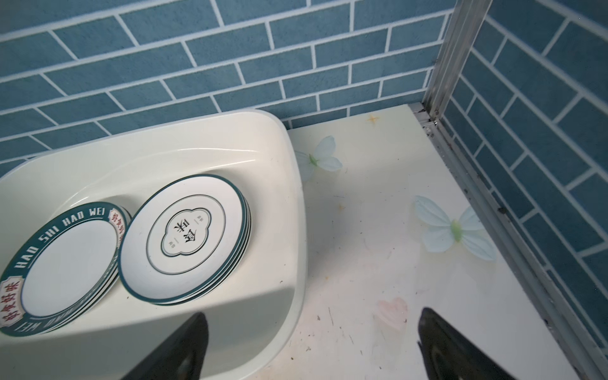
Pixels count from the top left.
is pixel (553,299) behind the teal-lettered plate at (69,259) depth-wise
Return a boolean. false
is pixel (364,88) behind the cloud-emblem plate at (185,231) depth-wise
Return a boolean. true
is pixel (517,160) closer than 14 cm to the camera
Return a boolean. false
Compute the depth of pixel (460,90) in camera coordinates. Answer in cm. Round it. roughly 39 cm
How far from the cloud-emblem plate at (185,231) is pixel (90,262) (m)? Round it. roughly 0.15 m
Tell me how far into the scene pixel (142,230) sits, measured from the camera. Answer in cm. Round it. roughly 33 cm
